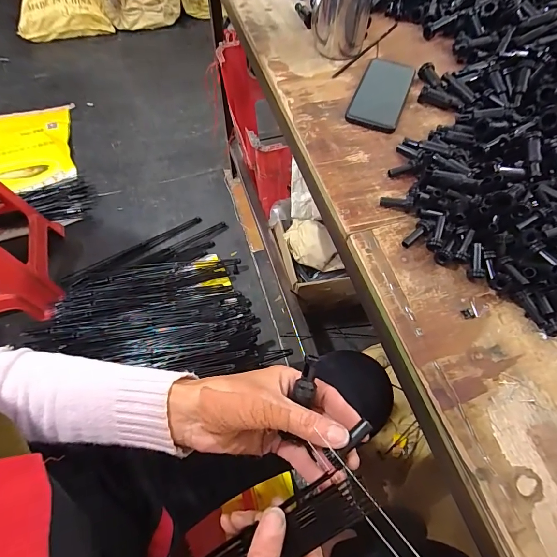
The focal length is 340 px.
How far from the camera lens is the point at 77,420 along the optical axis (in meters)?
0.29

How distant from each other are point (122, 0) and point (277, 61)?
1.74 metres

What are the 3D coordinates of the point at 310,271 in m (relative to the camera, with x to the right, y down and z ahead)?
(0.094, -0.022, 1.008)

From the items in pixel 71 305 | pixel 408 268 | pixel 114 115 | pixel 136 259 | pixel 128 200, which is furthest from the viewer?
pixel 114 115

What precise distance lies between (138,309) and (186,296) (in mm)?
152

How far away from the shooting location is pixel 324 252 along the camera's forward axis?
3.038 feet

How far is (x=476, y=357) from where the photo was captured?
33.4cm

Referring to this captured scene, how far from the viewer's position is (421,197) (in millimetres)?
407

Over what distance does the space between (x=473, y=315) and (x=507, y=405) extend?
8.9 cm

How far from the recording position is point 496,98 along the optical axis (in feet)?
1.58

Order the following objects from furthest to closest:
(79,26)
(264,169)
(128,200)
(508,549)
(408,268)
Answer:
(79,26)
(128,200)
(264,169)
(408,268)
(508,549)

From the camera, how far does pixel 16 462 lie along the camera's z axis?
0.20 meters

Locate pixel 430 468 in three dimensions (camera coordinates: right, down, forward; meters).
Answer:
(0.362, 0.453, 0.814)

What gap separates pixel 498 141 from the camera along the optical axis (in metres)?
0.43

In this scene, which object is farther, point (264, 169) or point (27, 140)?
point (27, 140)

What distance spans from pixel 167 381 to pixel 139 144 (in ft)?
4.87

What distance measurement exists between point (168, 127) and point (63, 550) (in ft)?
5.32

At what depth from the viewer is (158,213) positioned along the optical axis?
132.3cm

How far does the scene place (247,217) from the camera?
1.32 metres

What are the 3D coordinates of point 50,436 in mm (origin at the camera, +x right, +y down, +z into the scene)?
(-204, 141, 304)

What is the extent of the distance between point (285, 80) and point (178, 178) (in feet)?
3.12

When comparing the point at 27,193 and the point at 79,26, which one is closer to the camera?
the point at 27,193
